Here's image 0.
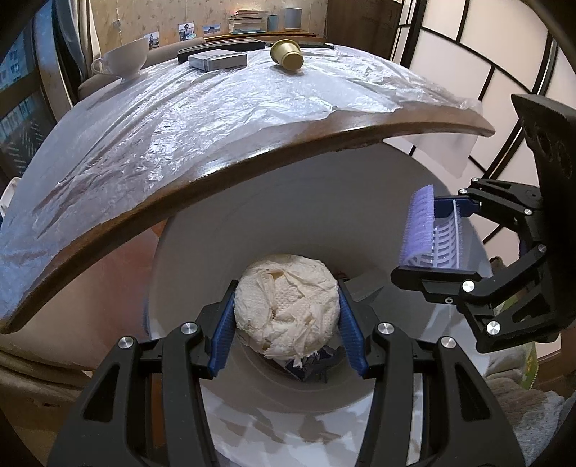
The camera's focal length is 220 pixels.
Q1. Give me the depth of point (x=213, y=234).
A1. 5.4 in

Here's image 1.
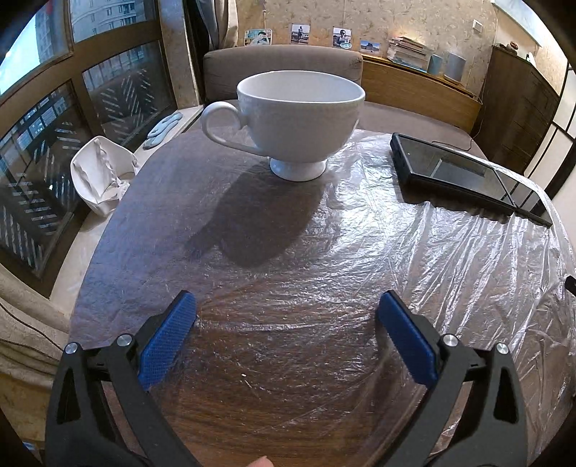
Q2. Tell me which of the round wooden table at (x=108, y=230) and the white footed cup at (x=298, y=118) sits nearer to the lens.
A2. the white footed cup

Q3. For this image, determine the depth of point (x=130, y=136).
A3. 35.3 in

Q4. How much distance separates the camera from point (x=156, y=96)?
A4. 39.5 in

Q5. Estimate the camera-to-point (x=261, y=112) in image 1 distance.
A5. 4.1 in

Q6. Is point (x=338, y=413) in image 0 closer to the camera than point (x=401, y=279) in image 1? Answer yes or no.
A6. no

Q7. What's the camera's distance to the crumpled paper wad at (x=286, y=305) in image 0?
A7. 3.8 in

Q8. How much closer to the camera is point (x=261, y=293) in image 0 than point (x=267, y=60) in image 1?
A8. 33.3 in

